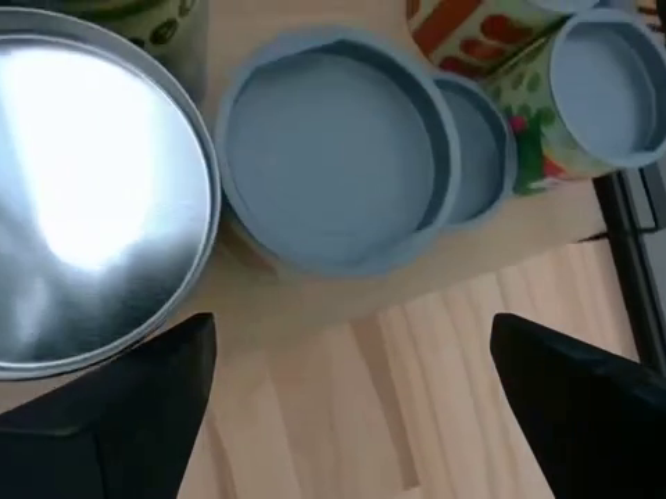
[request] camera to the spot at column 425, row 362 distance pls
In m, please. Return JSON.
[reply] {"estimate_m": 0.369}
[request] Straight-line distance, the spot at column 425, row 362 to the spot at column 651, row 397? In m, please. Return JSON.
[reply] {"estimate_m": 0.312}
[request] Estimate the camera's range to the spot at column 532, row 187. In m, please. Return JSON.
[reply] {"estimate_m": 0.203}
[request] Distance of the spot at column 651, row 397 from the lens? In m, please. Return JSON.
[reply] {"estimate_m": 0.066}
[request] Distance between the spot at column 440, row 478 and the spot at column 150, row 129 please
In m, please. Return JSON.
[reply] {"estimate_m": 0.363}
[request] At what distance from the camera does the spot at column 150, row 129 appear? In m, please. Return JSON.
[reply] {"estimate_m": 0.097}
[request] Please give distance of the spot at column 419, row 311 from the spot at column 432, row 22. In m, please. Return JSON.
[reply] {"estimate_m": 0.226}
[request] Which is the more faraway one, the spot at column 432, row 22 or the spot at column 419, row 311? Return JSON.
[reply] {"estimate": "spot at column 419, row 311"}
